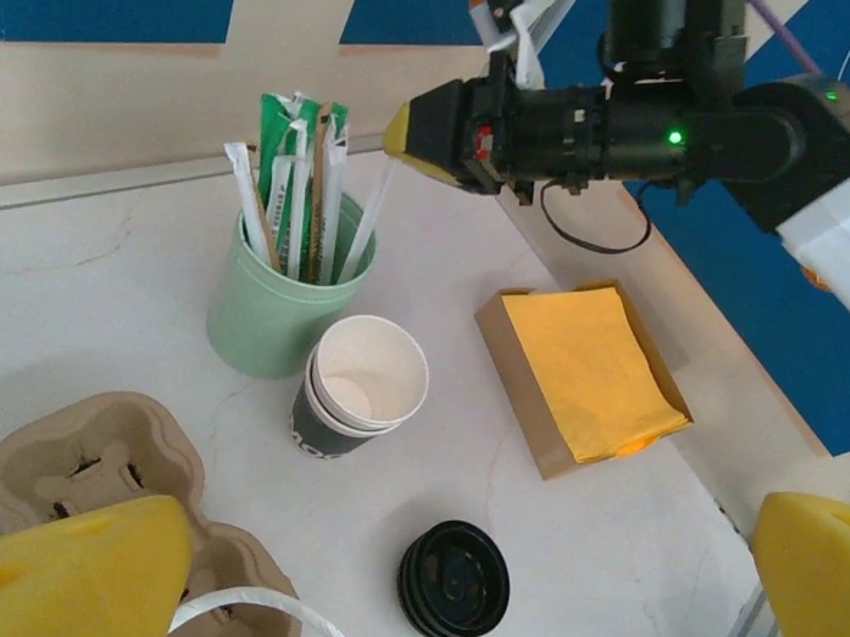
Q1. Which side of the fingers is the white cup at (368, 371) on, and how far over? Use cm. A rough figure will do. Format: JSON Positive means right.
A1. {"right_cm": -8}

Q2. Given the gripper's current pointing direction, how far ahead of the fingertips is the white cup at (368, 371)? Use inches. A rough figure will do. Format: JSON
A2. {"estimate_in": 13}

